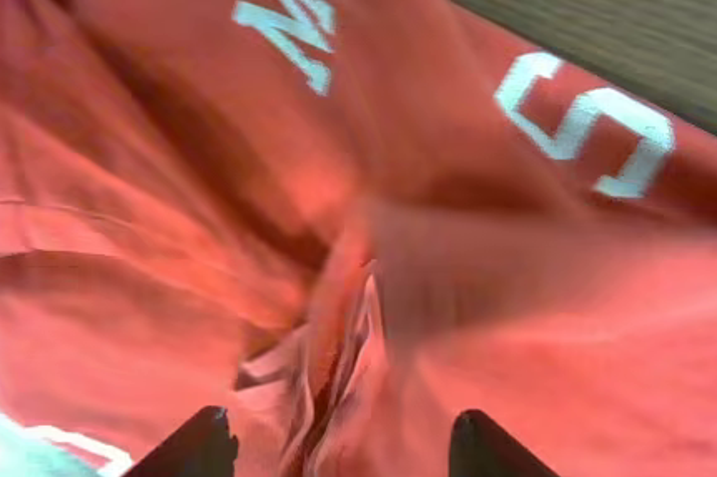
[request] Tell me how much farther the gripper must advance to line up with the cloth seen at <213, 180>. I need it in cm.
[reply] roughly 10.2 cm
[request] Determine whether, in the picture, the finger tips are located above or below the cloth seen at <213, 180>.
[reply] below
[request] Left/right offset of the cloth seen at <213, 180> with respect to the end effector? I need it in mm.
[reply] left by 43 mm
